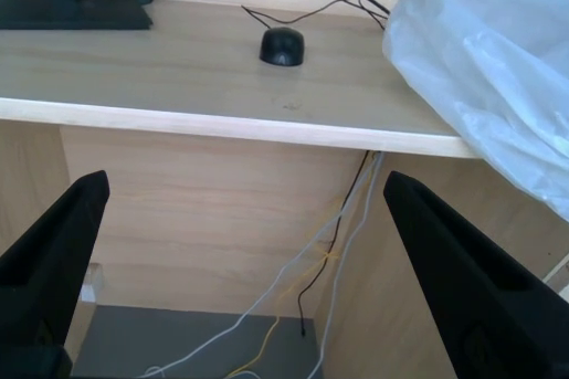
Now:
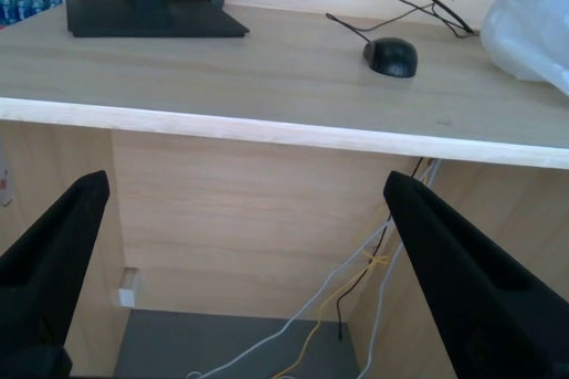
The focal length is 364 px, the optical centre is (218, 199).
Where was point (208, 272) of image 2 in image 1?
[168, 267]
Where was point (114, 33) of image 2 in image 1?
[13, 27]
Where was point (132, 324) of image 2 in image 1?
[96, 319]
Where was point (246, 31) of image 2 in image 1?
[150, 23]
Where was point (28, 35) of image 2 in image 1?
out of view
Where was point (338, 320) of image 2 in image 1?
[300, 316]
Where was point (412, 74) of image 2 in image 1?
[298, 64]
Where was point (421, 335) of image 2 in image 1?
[368, 328]
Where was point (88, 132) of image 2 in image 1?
[24, 126]
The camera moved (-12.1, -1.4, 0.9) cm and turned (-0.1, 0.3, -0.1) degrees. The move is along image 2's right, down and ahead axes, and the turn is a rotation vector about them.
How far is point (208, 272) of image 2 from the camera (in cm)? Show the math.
Match in image 1: (168, 267)
Lens distortion: small
With the camera's turn undone = (168, 267) rotated by (0.1, -0.3, 0.1) degrees = (166, 266)
Shift in x = 166 − 208 = -42 px
Pixels from centre = 166 − 218 = -52 px
Depth = (focal length × move right − pixels from centre × move ahead) / shift = (364 × (-12.1) − (-52) × 0.9) / (-42) = (-4404.4 − (-46.8)) / (-42) = -4357.6 / (-42) = 103.8 cm
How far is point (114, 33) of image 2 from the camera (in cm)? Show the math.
Match in image 1: (13, 27)
Lens distortion: small
With the camera's turn undone = (13, 27) rotated by (0.1, -0.3, 0.1) degrees = (11, 25)
Shift in x = 11 − 114 = -103 px
Pixels from centre = 11 − 218 = -207 px
Depth = (focal length × move right − pixels from centre × move ahead) / shift = (364 × (-12.1) − (-207) × 0.9) / (-103) = (-4404.4 − (-186.3)) / (-103) = -4218.1 / (-103) = 41.0 cm
